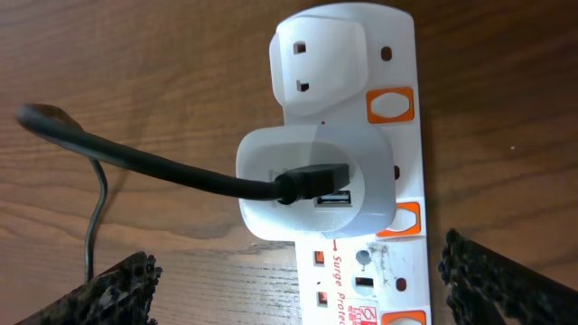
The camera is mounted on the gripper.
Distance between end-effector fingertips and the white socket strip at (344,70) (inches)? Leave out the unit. 3.5
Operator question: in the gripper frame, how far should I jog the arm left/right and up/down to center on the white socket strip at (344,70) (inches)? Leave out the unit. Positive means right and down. 1.0, -2.1
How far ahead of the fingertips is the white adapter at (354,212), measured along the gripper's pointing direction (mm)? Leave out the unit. 20
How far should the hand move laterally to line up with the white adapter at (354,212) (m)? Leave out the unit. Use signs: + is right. 0.025
